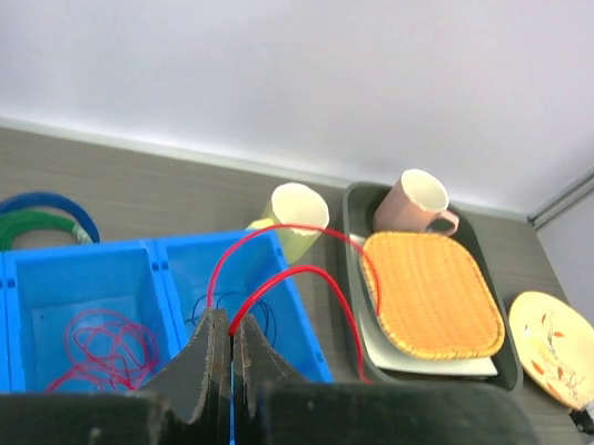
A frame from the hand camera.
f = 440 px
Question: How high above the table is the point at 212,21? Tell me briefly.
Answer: It's 21 centimeters up.

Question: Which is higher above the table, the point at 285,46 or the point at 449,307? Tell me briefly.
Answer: It's the point at 285,46.

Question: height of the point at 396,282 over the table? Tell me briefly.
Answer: It's 6 centimeters up.

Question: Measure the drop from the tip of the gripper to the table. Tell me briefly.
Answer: I'd estimate 38 centimeters.

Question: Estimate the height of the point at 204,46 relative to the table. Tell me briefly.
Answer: It's 18 centimeters up.

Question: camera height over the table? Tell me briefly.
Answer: It's 51 centimeters up.

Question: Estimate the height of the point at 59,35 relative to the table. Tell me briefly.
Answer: Its height is 14 centimeters.

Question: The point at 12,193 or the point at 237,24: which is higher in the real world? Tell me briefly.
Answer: It's the point at 237,24.

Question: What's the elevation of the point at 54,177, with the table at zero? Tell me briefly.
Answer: Its height is 0 centimeters.

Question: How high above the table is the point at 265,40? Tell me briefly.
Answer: It's 21 centimeters up.

